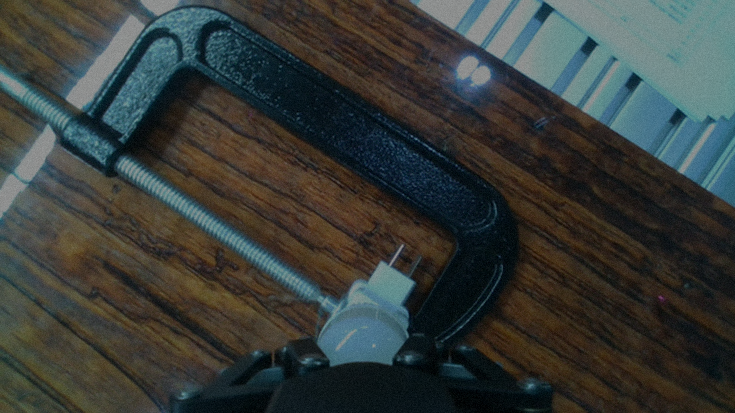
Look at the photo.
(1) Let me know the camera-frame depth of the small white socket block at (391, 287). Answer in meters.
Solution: 0.342
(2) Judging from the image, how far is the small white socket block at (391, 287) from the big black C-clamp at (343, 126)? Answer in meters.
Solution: 0.112
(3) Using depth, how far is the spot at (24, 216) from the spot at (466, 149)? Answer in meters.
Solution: 0.310
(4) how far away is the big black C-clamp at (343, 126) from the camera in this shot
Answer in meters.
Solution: 0.349
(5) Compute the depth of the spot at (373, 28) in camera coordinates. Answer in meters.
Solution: 0.364
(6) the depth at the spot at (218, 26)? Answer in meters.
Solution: 0.351
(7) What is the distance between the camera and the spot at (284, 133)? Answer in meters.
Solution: 0.362
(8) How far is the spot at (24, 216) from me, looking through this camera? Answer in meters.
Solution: 0.360
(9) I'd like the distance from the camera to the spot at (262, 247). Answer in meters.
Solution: 0.342
